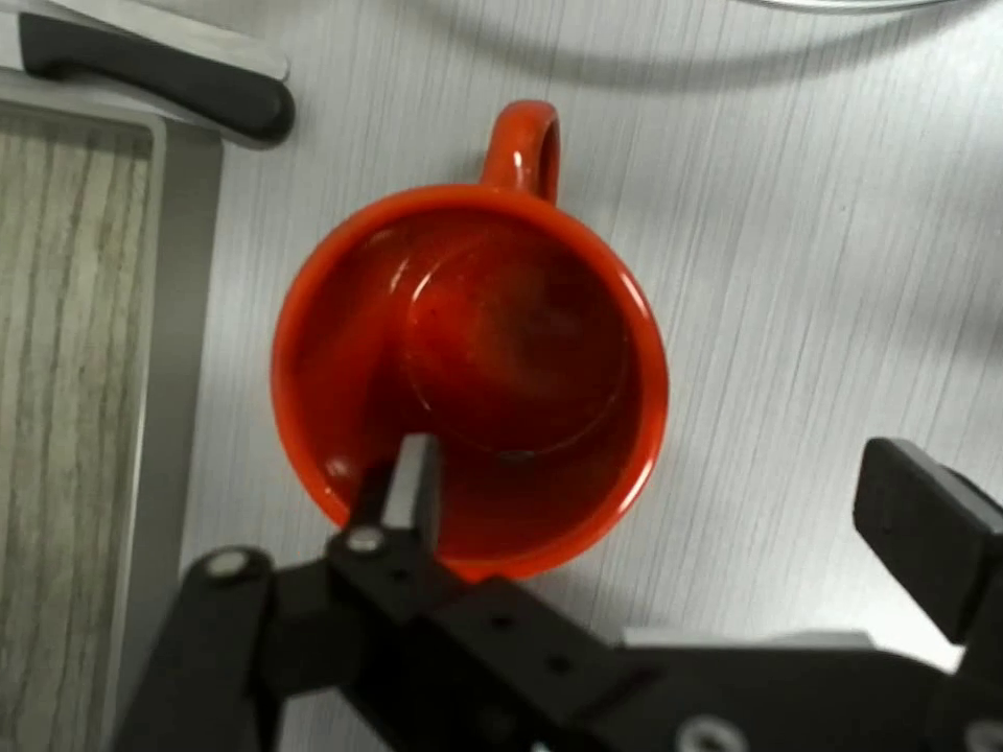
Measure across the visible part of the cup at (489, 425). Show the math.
True size ≈ 8.9 cm
Edges: (380, 200), (558, 566)
Size in the image = sqrt((558 - 380)^2 + (566 - 200)^2) = 407 px
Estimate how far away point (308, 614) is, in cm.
10.8
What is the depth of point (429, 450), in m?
0.148
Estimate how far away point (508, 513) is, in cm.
20.0
